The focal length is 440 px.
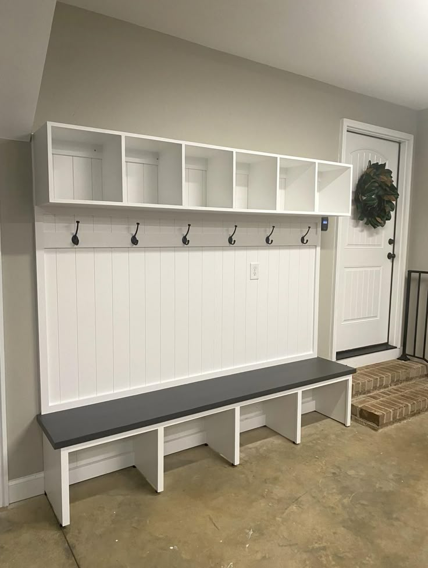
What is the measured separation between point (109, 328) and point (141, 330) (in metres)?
0.20

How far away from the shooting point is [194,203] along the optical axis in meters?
2.70

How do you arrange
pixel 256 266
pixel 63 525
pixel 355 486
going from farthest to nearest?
pixel 256 266, pixel 355 486, pixel 63 525

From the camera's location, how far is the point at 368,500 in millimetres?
2348

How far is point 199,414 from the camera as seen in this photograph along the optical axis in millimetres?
2422

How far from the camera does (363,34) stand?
2480mm

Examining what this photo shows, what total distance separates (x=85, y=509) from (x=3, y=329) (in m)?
1.00

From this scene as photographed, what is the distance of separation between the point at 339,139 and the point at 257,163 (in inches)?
38.6

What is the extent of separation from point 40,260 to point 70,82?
92 centimetres

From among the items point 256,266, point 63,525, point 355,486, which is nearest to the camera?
point 63,525

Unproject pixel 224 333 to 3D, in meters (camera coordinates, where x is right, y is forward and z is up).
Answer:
(0.07, 2.90, -0.33)

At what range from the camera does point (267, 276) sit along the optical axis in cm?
305

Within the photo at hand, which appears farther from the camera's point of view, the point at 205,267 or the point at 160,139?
the point at 205,267

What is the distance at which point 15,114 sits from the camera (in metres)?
1.83

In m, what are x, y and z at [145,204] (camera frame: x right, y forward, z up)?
(-0.34, 2.19, 0.39)

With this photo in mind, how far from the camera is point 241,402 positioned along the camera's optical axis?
2562 mm

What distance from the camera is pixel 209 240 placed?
2.75m

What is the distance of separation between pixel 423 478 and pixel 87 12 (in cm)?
315

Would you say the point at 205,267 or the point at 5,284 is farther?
the point at 205,267

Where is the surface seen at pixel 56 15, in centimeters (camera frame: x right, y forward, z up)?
(-77, 215, 131)

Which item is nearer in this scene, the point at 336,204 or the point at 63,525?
the point at 63,525

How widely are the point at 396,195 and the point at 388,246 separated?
52 cm

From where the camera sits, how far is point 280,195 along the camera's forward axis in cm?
306
